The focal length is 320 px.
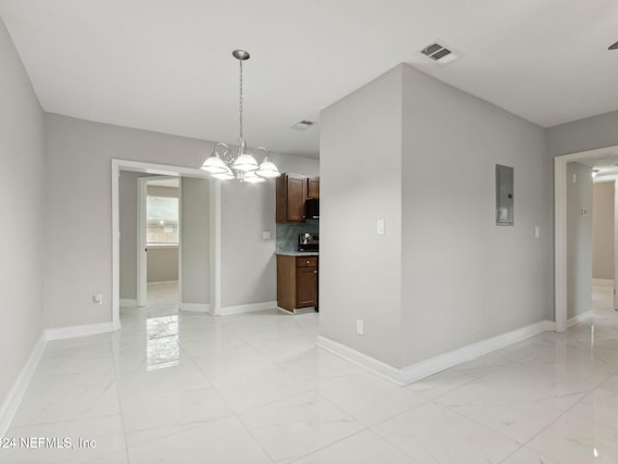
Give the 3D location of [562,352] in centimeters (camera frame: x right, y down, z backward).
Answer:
(263, 125, -324)

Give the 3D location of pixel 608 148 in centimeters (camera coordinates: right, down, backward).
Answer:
(347, -97, -359)

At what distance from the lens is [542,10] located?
1984mm

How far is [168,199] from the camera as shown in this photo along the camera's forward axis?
8923mm

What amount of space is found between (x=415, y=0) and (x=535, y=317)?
3817mm

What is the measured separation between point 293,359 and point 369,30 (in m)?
2.89

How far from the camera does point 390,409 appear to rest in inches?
87.9

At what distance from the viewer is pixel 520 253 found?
3.69 meters

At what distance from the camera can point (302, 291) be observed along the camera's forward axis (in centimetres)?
506

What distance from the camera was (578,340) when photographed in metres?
3.61

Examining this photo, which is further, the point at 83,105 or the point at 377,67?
the point at 83,105

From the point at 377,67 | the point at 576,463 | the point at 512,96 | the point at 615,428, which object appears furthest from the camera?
the point at 512,96

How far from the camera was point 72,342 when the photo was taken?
12.6 feet

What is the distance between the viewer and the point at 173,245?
8.71 metres

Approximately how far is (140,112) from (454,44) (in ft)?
11.1

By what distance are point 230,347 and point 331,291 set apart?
1.27m

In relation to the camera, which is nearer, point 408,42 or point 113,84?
point 408,42

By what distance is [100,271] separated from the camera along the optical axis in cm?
423

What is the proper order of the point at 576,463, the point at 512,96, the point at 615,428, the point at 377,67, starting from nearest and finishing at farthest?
the point at 576,463
the point at 615,428
the point at 377,67
the point at 512,96

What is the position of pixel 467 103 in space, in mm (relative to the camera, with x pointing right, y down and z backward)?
(1574, -1266, -3135)

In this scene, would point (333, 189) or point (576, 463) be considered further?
point (333, 189)

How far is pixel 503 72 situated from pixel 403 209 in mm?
1530

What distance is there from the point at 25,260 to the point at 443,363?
3782 millimetres
